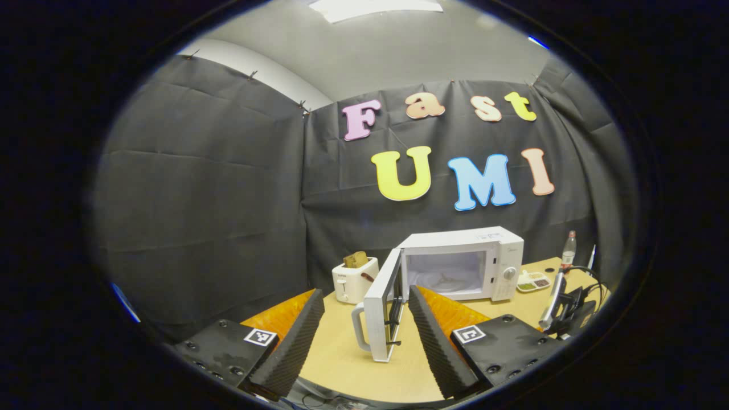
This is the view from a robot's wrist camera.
The distance from the camera to the spot at x=492, y=269 comes out to 47.1 cm.
Ranking the spot at x=343, y=298 and the spot at x=364, y=86 by depth, the farther comes out as the spot at x=364, y=86.
The depth of the spot at x=330, y=255 exceeds that of the spot at x=250, y=315 by 44.4 cm.
The scene depth at the spot at x=246, y=262 is 73.4 cm.
From the viewpoint of this photo, the spot at x=357, y=96 is 119.5 cm away.
The spot at x=357, y=96 lies at a distance from the spot at x=364, y=86 of about 143.6 cm.
